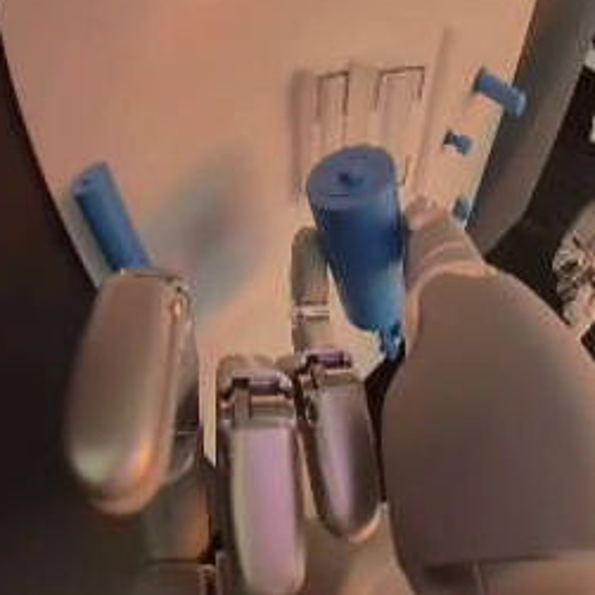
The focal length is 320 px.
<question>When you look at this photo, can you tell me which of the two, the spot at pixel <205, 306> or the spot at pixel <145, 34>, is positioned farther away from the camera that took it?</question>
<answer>the spot at pixel <205, 306></answer>
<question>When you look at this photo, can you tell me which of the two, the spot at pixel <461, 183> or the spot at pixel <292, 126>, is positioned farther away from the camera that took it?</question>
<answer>the spot at pixel <461, 183></answer>
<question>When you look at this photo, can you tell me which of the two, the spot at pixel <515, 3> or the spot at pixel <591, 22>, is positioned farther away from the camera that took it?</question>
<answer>the spot at pixel <591, 22></answer>
